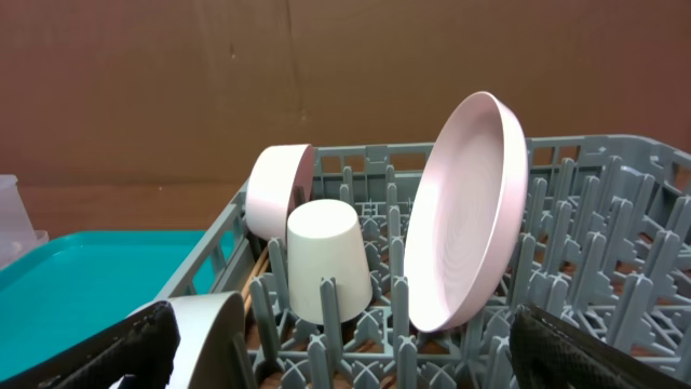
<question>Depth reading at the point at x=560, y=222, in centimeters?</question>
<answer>32.1 centimeters</answer>
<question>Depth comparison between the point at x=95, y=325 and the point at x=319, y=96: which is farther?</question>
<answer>the point at x=319, y=96</answer>
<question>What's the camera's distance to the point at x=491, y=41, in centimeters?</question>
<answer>50.8 centimeters</answer>
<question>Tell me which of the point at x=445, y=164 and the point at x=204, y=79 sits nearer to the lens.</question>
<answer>the point at x=445, y=164</answer>
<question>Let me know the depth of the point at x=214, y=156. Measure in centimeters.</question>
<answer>65.5 centimeters</answer>
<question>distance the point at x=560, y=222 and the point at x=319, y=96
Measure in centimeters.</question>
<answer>39.8 centimeters</answer>
